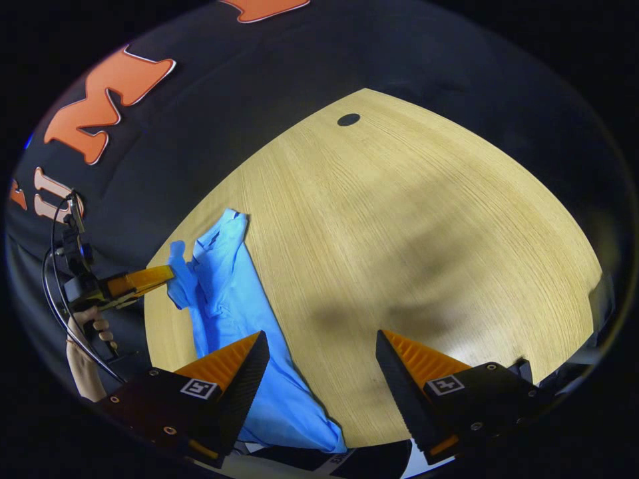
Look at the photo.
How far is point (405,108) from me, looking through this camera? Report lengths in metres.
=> 0.319 m
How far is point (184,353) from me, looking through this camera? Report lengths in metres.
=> 0.364 m
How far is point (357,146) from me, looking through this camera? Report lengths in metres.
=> 0.336 m
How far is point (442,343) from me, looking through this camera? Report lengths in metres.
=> 0.161 m
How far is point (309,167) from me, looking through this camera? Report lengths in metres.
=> 0.376 m
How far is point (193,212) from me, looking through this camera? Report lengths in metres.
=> 0.598 m
